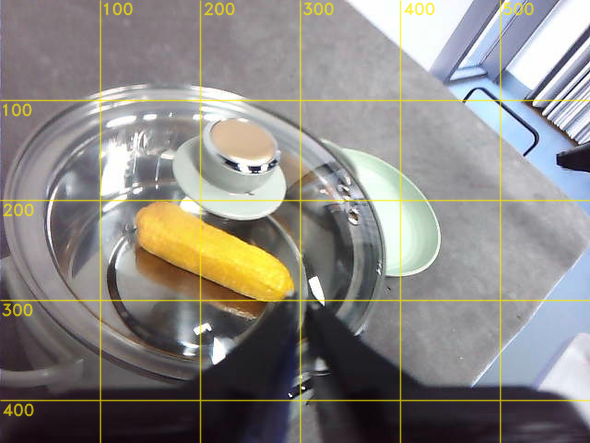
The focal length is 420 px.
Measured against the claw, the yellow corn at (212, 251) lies left.
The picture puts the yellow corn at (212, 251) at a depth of 0.31 m.
